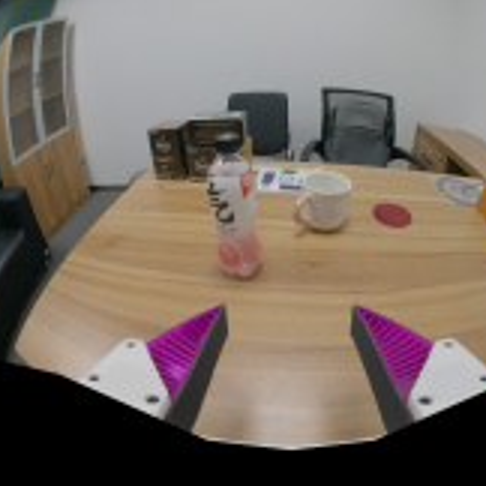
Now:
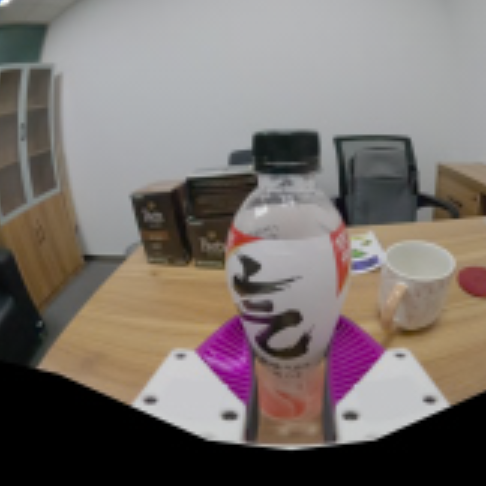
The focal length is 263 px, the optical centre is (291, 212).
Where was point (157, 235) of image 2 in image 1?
[165, 158]
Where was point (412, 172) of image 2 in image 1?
[388, 127]
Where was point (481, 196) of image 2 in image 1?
[447, 158]
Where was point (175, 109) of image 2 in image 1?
[183, 53]
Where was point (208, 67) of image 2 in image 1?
[216, 18]
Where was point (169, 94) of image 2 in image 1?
[178, 40]
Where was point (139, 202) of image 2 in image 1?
[153, 135]
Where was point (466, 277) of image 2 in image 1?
[382, 209]
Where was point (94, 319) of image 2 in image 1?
[116, 216]
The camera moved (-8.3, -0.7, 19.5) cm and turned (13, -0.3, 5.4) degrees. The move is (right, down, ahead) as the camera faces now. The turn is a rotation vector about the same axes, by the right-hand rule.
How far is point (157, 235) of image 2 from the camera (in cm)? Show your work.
In image 1: (165, 158)
Lens distortion: too large to triangulate
Depth ~ 44.0 cm
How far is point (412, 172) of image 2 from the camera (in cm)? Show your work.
In image 1: (388, 127)
Lens distortion: too large to triangulate
Depth ~ 116.1 cm
